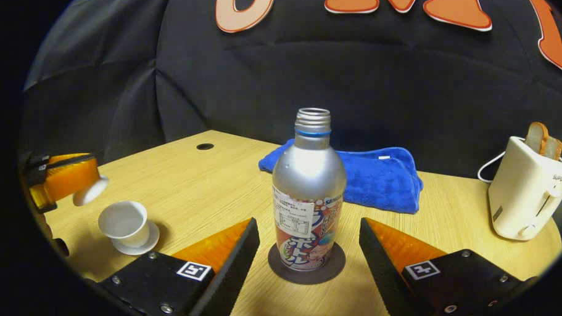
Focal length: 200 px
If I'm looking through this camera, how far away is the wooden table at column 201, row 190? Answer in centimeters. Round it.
35 centimeters.

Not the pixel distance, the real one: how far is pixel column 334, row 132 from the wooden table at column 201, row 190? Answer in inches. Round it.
13 inches.

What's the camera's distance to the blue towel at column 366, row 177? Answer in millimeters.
347 millimeters.

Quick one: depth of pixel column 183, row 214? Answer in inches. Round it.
11 inches.

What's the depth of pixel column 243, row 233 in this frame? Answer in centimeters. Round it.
13 centimeters.

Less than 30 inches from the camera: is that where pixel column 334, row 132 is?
Yep.

